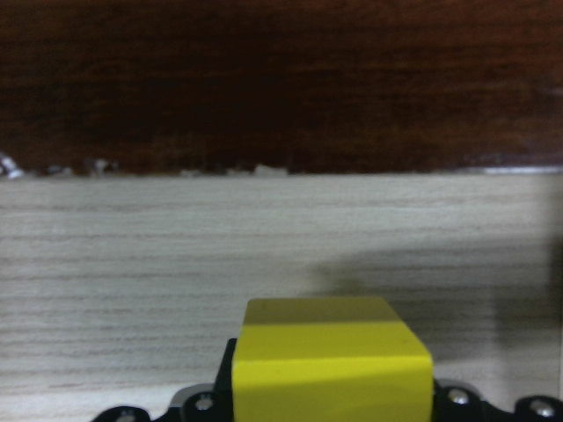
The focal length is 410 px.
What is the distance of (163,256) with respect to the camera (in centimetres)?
17.0

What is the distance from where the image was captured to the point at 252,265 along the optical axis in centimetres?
17.3

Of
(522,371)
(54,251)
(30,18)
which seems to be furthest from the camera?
(522,371)

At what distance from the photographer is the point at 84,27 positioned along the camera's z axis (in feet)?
0.486

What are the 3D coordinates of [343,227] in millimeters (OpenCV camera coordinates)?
(24, 7, 171)

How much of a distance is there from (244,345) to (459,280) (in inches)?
4.37

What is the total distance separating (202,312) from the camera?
176 mm

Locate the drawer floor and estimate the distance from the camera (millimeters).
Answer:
[177,264], 171 millimeters

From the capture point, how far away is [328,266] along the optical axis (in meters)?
0.175

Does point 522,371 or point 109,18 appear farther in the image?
point 522,371

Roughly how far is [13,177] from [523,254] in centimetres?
21.4

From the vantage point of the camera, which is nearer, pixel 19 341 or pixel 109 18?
pixel 109 18

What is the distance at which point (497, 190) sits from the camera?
0.171m

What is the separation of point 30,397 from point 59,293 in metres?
0.054

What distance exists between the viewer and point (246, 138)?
15.7 centimetres

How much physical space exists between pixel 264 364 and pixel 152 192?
0.092 meters

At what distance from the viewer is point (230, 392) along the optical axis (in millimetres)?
114

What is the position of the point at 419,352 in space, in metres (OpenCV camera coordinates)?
(0.035, 0.037, 0.106)

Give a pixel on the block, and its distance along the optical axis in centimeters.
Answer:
(330, 360), 10.1 centimeters
